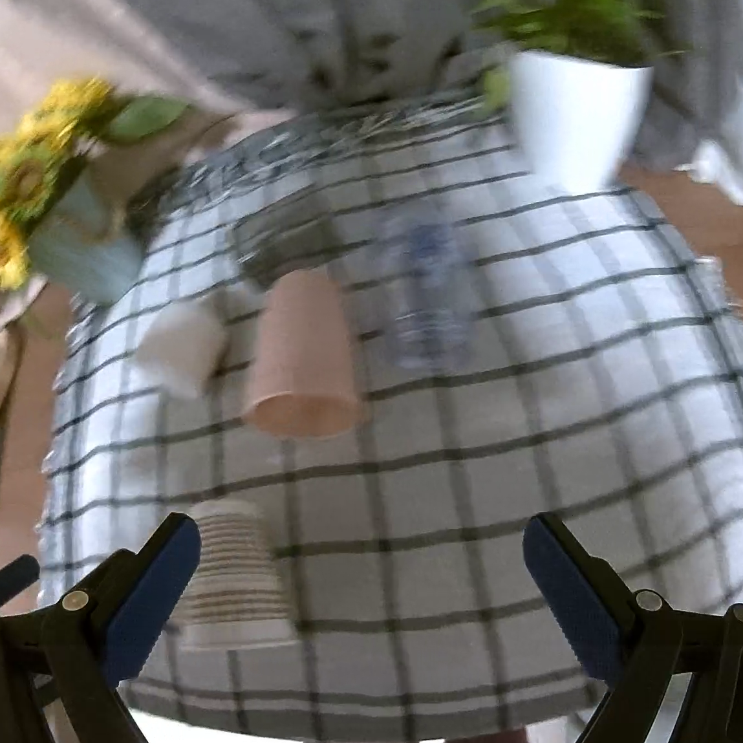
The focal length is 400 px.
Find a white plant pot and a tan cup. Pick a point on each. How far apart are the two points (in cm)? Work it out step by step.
White plant pot: at (575, 110), depth ≈ 23.1 cm
Tan cup: at (302, 393), depth ≈ 22.2 cm
Difference across the image ≈ 32.1 cm
Depth difference = 23.1 - 22.2 = 0.9 cm
Total distance = √(difference across the image² + depth difference²) = √(32.1² + 0.9²) = 32.1 cm
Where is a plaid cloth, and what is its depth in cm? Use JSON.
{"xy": [612, 402], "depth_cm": 24.0}
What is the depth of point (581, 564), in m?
0.08
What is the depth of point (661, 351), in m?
0.24
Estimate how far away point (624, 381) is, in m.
0.24
